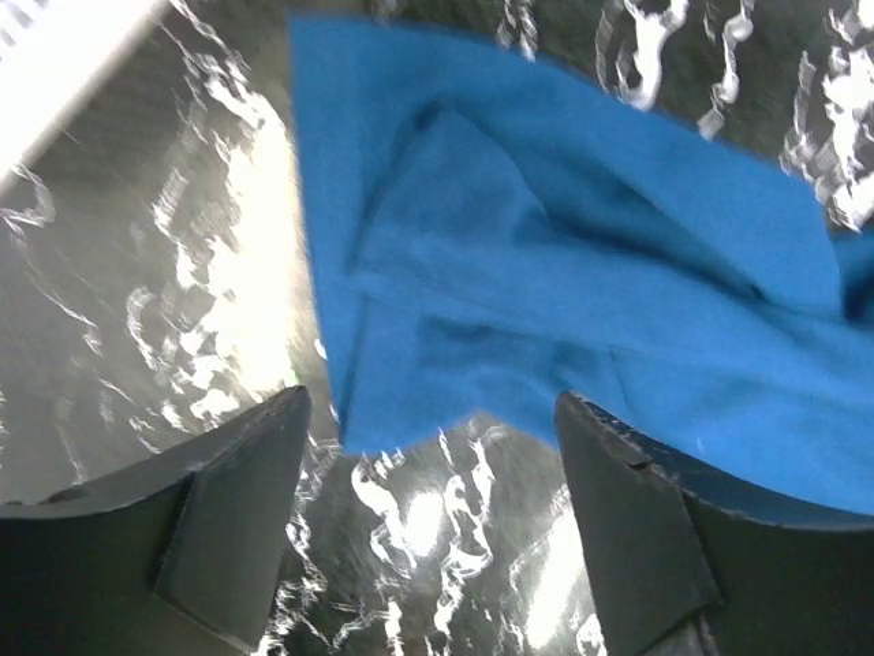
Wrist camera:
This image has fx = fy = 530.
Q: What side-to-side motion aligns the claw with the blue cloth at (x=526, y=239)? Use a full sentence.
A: The sideways correction needed to align the end effector with the blue cloth at (x=526, y=239) is 4.0 cm right.
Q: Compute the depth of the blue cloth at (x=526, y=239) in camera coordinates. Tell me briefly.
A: The blue cloth at (x=526, y=239) sits 23.4 cm from the camera.
